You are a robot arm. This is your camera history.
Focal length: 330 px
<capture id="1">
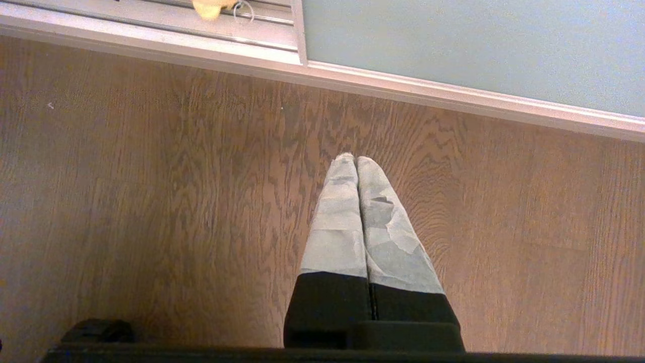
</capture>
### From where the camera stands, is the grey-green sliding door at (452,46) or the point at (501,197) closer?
The grey-green sliding door at (452,46)

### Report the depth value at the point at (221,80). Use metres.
Approximately 0.562 m

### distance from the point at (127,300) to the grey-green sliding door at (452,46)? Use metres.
Approximately 0.636 m

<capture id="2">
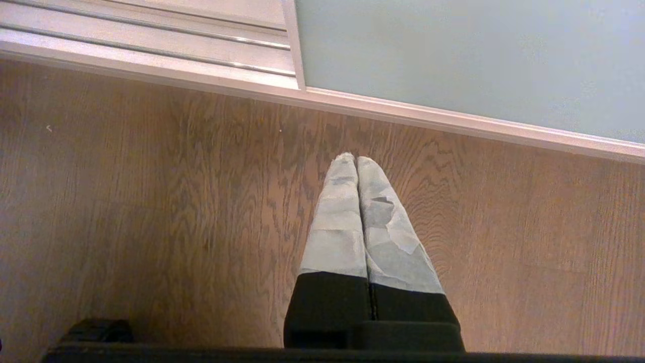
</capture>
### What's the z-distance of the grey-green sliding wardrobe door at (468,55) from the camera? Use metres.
Approximately 0.317 m

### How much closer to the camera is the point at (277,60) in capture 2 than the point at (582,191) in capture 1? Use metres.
0.079 m

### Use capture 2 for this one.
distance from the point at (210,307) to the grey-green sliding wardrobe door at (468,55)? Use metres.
Approximately 0.538 m

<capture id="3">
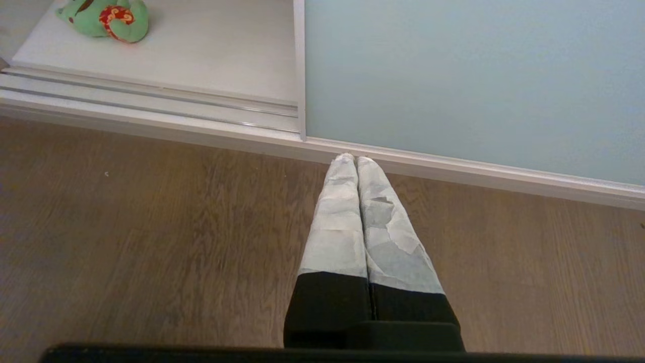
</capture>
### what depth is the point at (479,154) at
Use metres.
Approximately 0.653 m

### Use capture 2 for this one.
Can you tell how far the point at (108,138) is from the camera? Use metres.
Approximately 0.555 m

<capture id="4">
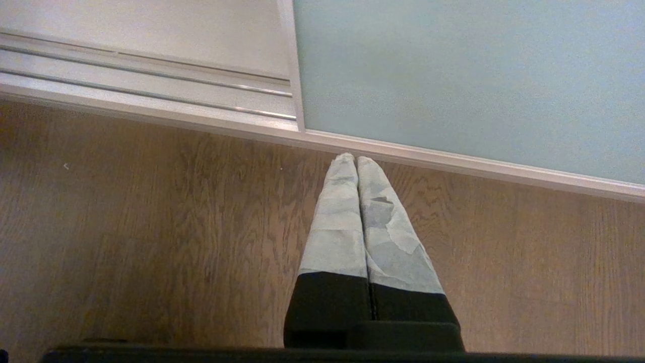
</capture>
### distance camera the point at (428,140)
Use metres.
Approximately 0.492 m

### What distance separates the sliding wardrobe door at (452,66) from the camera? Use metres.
Approximately 0.297 m

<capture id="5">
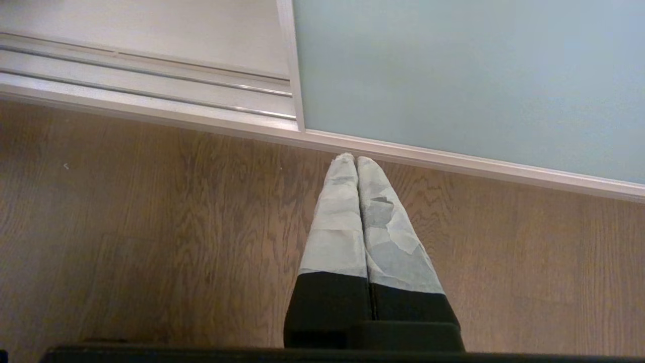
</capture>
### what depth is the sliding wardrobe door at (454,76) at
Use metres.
Approximately 0.313 m

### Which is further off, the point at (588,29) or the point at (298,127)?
The point at (298,127)

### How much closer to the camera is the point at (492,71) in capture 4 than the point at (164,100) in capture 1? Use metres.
0.262 m

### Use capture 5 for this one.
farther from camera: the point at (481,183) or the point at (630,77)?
The point at (481,183)

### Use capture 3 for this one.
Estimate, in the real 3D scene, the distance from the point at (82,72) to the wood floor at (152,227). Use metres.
Approximately 0.399 m

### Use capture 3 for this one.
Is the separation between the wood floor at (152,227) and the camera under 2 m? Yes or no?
Yes

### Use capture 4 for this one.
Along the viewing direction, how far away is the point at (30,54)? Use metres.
Approximately 0.551 m

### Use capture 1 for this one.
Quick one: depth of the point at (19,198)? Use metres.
Approximately 0.551 m

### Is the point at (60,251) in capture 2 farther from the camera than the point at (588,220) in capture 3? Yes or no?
No

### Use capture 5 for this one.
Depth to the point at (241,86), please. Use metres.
Approximately 0.558 m

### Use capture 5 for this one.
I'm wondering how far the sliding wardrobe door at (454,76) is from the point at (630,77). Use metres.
Approximately 0.143 m

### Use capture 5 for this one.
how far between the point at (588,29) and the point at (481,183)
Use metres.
Approximately 0.416 m

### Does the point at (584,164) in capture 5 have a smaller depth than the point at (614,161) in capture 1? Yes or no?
Yes

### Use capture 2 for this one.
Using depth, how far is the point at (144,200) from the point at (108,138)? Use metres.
Approximately 0.123 m

